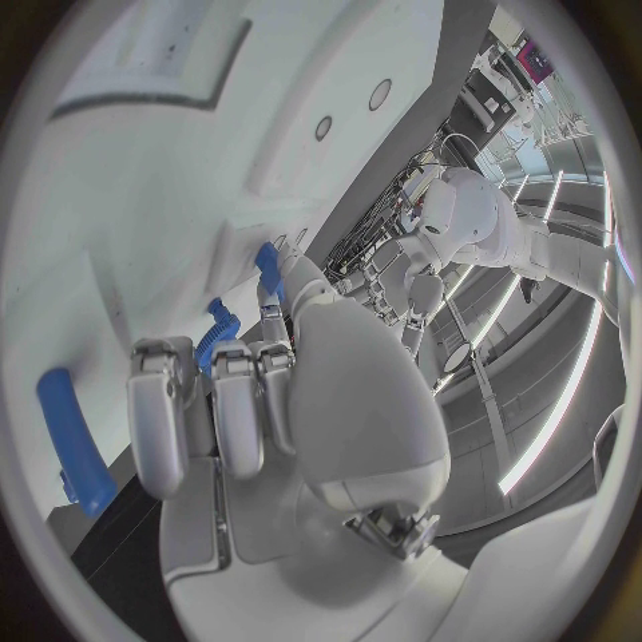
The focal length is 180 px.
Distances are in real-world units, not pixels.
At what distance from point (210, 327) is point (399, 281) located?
9.42 inches

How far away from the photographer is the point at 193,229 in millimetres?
69

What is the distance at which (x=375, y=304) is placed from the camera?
259 millimetres

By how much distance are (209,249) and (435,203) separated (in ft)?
0.774

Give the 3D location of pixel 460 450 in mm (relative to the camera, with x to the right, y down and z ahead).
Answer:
(2270, 1601, 1969)

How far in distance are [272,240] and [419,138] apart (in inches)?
15.89

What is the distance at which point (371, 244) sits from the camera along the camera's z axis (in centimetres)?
60.0

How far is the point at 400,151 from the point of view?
0.260 meters

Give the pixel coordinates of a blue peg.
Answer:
[75,443]

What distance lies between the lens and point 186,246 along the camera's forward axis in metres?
0.072

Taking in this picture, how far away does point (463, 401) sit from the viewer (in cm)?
233.4

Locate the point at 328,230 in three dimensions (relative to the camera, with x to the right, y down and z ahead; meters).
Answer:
(0.025, -0.131, 0.309)

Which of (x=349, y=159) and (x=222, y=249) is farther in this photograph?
(x=349, y=159)

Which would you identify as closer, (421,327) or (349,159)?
(349,159)

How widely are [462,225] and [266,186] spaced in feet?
0.749

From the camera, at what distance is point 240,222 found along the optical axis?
91mm

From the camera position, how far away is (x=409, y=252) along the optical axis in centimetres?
22.2

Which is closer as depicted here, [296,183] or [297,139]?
[297,139]
